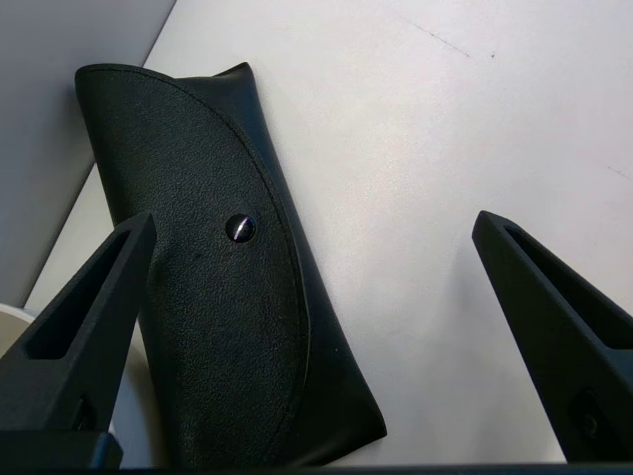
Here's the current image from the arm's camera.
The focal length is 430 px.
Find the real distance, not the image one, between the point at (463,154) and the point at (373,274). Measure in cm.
6.2
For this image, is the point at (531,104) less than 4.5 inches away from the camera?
no
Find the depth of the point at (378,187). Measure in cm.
18.0
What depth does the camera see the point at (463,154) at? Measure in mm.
178
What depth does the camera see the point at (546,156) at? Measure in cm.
17.3
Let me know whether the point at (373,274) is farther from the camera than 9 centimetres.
yes
